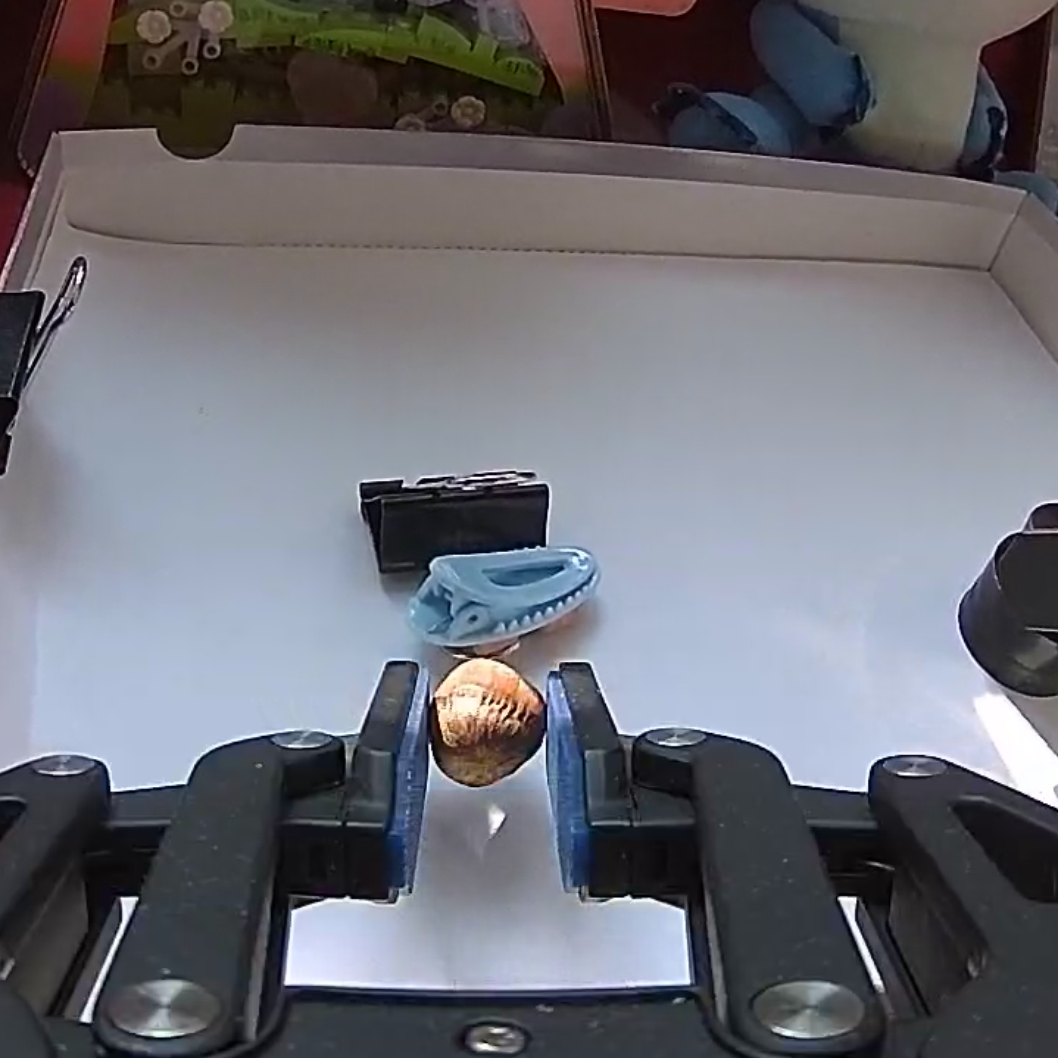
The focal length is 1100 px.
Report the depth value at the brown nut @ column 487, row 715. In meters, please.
0.144 m.
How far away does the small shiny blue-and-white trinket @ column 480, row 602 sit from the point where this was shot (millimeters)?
189 mm.
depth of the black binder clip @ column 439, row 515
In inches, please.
8.0 in.
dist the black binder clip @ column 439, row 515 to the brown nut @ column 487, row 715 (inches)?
2.5 in.
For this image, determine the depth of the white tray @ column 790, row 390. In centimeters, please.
27.7 cm.
